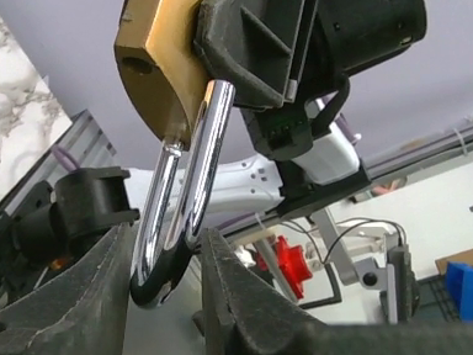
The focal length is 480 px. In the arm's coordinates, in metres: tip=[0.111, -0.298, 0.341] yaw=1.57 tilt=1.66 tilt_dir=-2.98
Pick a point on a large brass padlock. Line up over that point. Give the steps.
Large brass padlock: pixel (165, 80)
Where the gripper would land: (166, 239)
Gap right in the image ≈ -0.039 m
Gap up in the image ≈ 0.017 m
Image right, in the arm's axes = (cos(yaw), sin(yaw)) = (cos(1.57), sin(1.57)) = (0.001, 1.000)
Image up, in the arm's axes = (-sin(yaw), cos(yaw)) = (-1.000, 0.001)
Move = gap right × image right + gap up × image up = -0.039 × (0.001, 1.000) + 0.017 × (-1.000, 0.001) = (-0.017, -0.039) m
Goal = tip + move = (0.111, -0.298) + (-0.017, -0.039) = (0.094, -0.337) m
Distance to move = √((-0.017)² + (-0.039)²) = 0.043 m
Lined up before the move (within 0.02 m)? 0.043 ≥ 0.02, so no
